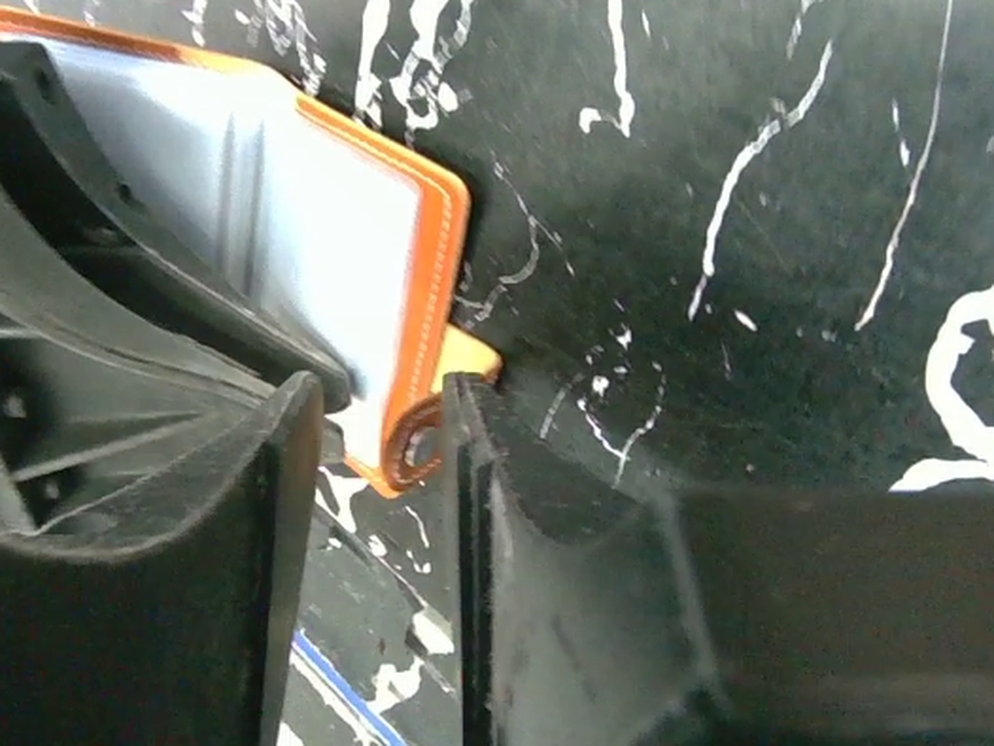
In this picture, the card holder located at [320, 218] is left of the gripper or right?
Answer:
left
Checking: how far is the card holder from my camera right now in centimetres?
Answer:
19.8
